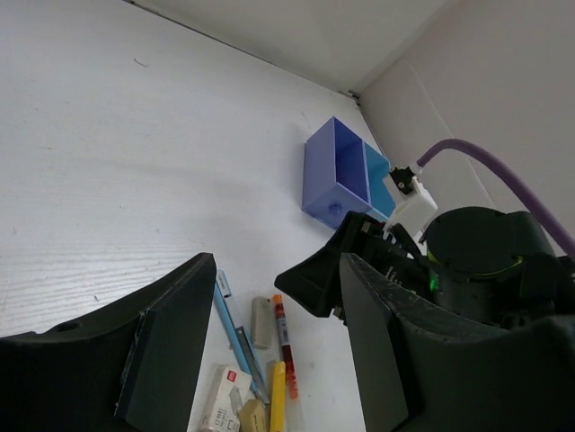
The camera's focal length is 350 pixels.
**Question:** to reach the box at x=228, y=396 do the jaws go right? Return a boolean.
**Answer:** False

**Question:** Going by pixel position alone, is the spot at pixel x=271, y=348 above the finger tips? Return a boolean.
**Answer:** False

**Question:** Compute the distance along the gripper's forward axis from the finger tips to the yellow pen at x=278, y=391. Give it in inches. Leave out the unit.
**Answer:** 0.2

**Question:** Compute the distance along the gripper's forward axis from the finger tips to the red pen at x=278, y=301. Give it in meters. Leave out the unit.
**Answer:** 0.101

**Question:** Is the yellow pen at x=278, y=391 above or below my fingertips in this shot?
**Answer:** Below

